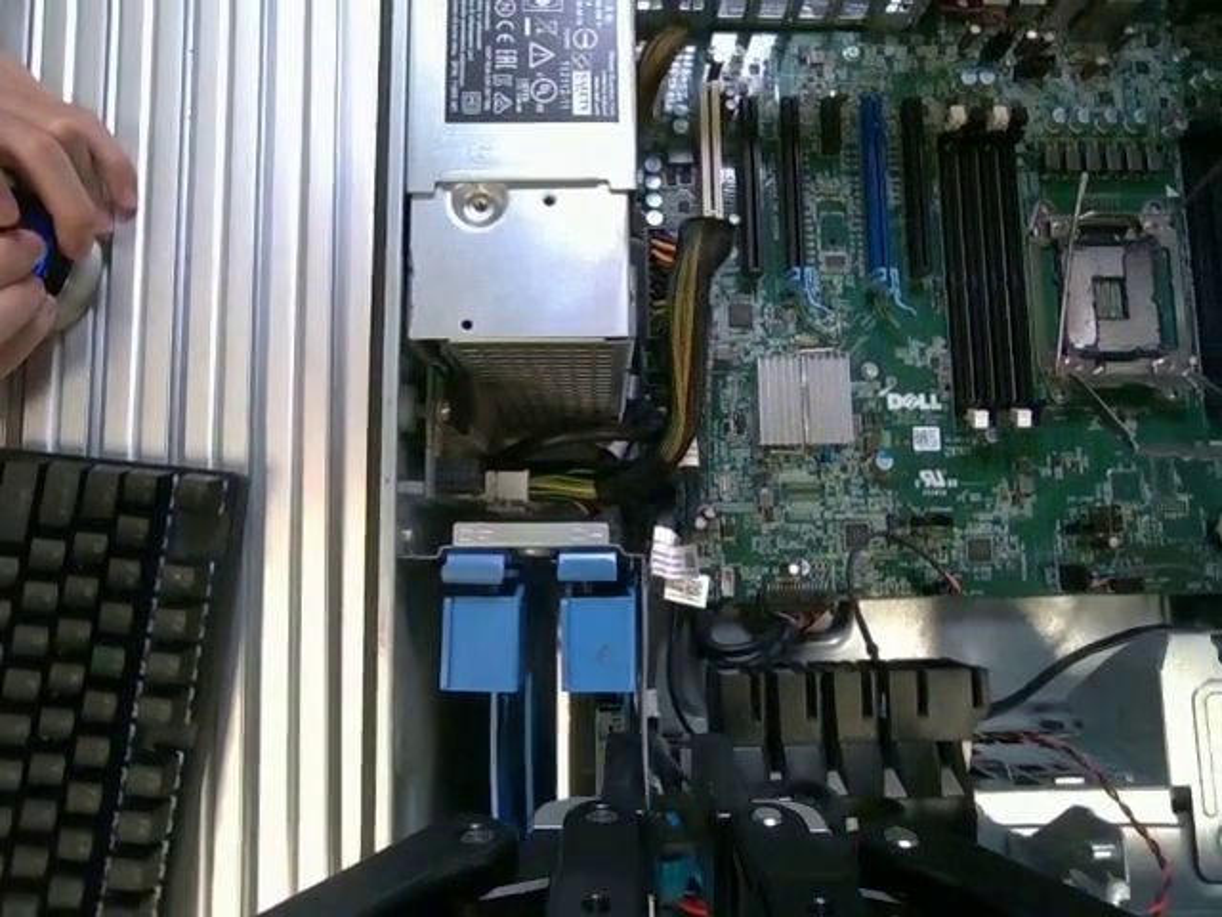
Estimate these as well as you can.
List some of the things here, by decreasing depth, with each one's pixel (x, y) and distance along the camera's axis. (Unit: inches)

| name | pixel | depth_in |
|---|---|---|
| green motherboard | [877, 172] | 14.2 |
| silver heat sink | [804, 398] | 13.6 |
| black keyboard | [117, 577] | 12.8 |

